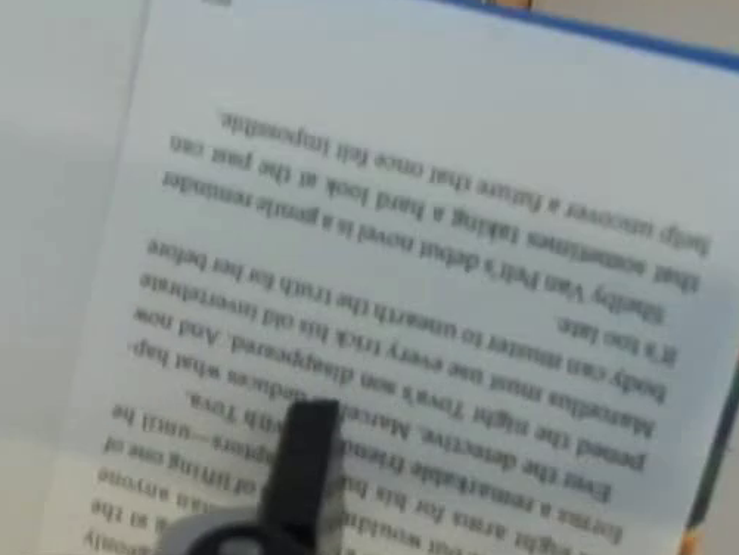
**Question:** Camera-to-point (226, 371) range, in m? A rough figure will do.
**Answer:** 0.16 m, roughly.

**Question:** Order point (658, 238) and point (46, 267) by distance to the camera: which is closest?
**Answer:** Looks like point (658, 238).

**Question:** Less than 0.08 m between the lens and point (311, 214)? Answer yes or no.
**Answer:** no

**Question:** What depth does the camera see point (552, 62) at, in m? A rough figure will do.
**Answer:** Estimated at 0.15 m.

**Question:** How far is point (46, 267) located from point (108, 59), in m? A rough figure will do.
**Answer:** It's about 0.03 m.

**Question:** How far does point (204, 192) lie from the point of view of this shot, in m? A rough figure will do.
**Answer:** I'd estimate 0.16 m.

